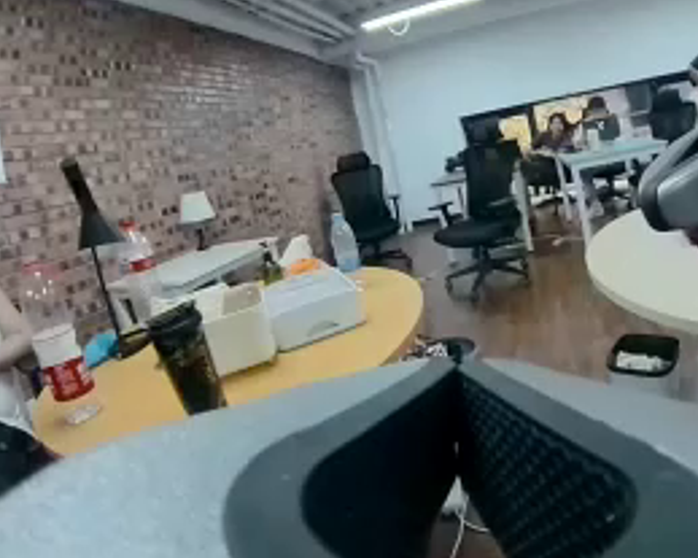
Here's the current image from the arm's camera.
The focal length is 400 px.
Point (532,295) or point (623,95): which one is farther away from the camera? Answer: point (623,95)
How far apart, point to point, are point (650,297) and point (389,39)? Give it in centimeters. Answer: 445 cm
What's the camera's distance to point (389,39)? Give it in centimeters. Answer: 406 cm
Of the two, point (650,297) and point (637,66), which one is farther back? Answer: point (637,66)
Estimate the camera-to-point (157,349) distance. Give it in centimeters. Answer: 62 cm
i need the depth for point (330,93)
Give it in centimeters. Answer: 450 cm
